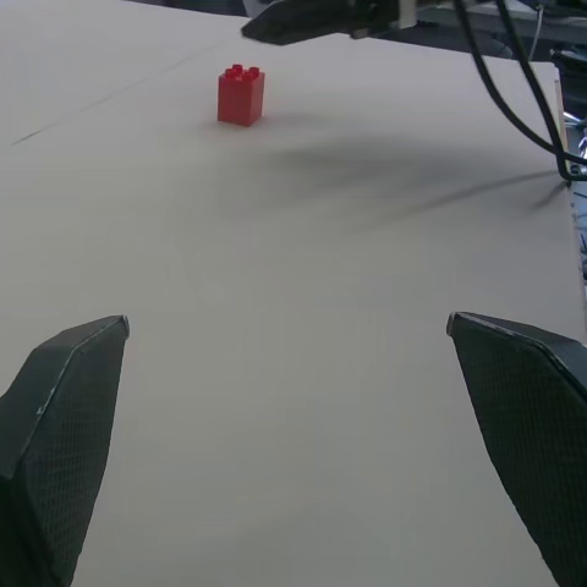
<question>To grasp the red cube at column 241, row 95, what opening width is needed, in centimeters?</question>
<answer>3.7</answer>
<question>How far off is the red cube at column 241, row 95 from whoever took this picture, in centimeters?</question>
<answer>39.6</answer>
